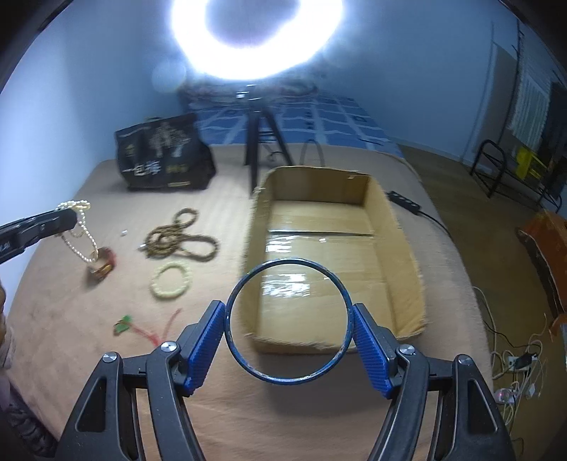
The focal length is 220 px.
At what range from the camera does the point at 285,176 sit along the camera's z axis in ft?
1.08

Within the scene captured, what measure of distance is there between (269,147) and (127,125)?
0.64 metres

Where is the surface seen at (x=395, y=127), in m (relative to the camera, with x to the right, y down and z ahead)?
(0.853, -0.926, 1.350)

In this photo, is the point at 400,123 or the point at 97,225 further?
the point at 400,123

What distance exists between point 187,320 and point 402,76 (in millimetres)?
1794

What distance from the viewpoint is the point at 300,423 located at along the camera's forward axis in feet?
0.52

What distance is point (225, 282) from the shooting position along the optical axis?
261 millimetres

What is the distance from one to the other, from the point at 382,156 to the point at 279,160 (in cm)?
28.4

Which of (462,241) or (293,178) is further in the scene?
(462,241)

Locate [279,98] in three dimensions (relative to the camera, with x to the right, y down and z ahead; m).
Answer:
(-0.029, -0.747, 0.915)

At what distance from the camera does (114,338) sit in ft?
0.65

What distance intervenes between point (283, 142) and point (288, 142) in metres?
0.22

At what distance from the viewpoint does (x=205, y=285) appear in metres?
0.26

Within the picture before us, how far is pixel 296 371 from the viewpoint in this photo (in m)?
0.19

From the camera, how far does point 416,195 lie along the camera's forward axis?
40.3 centimetres

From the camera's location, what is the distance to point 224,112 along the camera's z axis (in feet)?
2.74

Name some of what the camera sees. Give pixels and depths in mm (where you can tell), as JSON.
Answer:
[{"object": "open cardboard box", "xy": [407, 248], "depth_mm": 219}, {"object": "thin blue metal bangle", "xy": [288, 378]}]

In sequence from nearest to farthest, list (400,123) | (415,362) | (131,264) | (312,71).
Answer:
(415,362)
(131,264)
(312,71)
(400,123)
